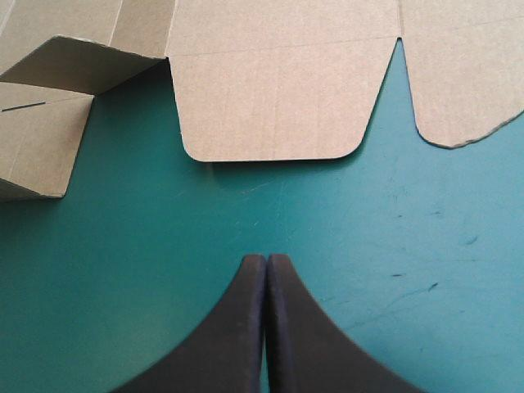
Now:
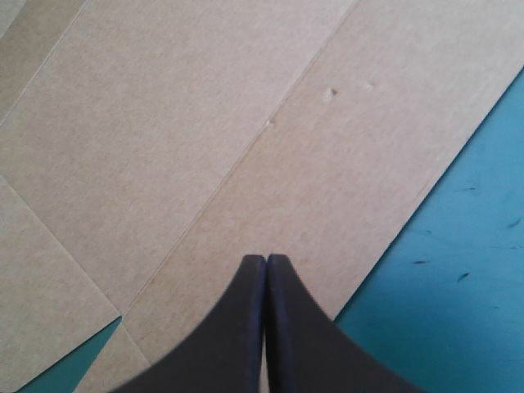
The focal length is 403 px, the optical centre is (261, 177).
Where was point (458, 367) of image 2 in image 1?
[433, 365]
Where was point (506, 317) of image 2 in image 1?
[471, 319]
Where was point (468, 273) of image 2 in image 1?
[438, 283]
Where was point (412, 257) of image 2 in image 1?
[390, 271]
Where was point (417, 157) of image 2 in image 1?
[392, 188]
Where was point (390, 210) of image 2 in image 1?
[371, 232]
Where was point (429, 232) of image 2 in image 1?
[404, 249]
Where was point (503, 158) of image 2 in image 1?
[461, 188]
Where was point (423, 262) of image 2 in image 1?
[400, 275]
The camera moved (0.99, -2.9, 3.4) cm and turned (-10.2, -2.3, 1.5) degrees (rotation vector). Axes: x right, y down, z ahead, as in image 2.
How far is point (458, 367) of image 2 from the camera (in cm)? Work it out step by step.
In image 1: (433, 365)
Lens distortion: small
With the camera's turn undone = (433, 365) rotated by (10.2, 2.3, -1.5) degrees = (445, 282)
Disparity in y = 282 − 367 = -85 px
Pixels from centre = 282 − 177 = 105 px
Depth = (focal length × move down − pixels from centre × move ahead) ÷ disparity = (403 × (-2.9) − 105 × 3.4) ÷ (-85) = (-1168.7 − 357) ÷ (-85) = -1525.7 ÷ (-85) = 17.9 cm
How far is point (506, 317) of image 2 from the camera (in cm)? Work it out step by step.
In image 1: (471, 319)
Lens distortion: small
With the camera's turn undone = (471, 319) rotated by (10.2, 2.3, -1.5) degrees = (485, 239)
Disparity in y = 239 − 317 = -78 px
Pixels from centre = 239 − 177 = 62 px
Depth = (focal length × move down − pixels from centre × move ahead) ÷ disparity = (403 × (-2.9) − 62 × 3.4) ÷ (-78) = (-1168.7 − 210.8) ÷ (-78) = -1379.5 ÷ (-78) = 17.7 cm
